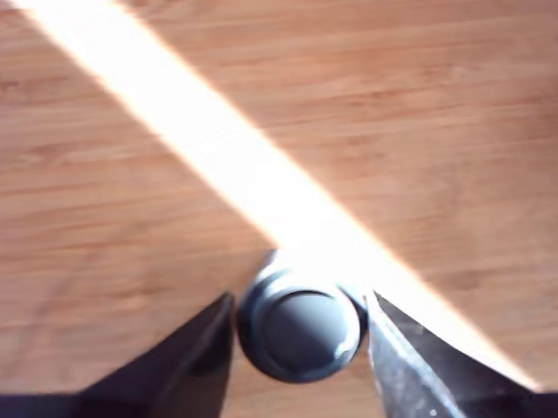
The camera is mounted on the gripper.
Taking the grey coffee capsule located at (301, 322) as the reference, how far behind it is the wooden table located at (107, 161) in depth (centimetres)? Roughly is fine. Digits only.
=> 3
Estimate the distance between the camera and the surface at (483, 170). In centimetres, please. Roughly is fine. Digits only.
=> 16
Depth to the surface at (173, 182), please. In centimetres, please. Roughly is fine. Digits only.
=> 15
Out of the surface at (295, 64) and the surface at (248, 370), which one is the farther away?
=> surface at (248, 370)
